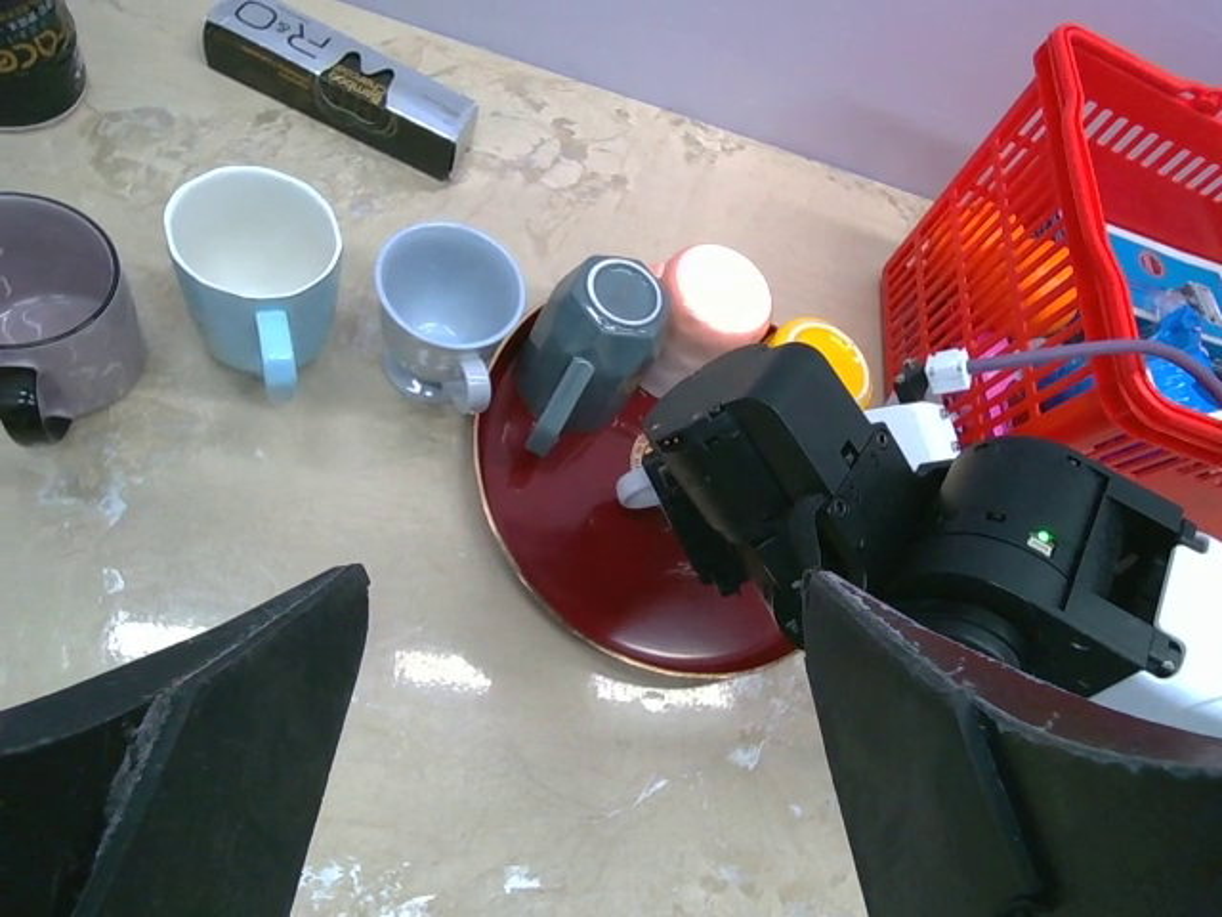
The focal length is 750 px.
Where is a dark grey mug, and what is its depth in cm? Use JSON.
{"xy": [600, 325], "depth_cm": 42.8}
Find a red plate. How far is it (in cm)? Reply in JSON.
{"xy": [604, 564], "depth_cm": 49.3}
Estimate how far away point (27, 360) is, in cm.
34.8
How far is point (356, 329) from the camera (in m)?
0.498
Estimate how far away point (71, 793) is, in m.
0.068
